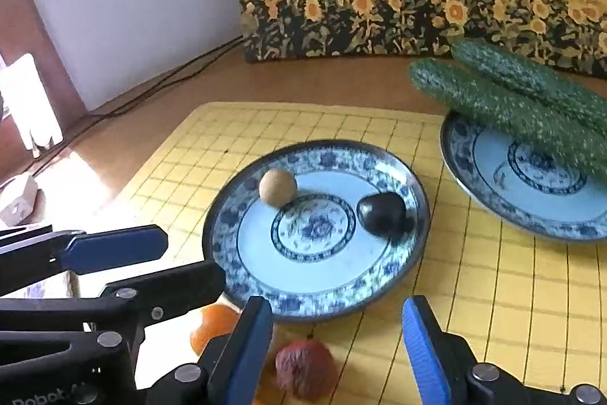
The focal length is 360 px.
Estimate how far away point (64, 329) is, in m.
0.08
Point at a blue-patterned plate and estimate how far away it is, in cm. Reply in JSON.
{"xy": [308, 256], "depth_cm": 21.9}
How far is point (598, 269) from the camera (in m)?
0.18
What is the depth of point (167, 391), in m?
0.07
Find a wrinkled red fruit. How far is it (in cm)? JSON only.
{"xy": [308, 371], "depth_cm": 14.9}
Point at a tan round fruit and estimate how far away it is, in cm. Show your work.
Location: (279, 185)
Edges: (271, 206), (283, 170)
Size in the image = √((283 − 271)² + (206 − 170)²) = 38 px
Actual size ≈ 2.6 cm
Distance from the camera = focal length × actual size ÷ size in the image = 360 × 2.6 ÷ 38 = 24.6 cm
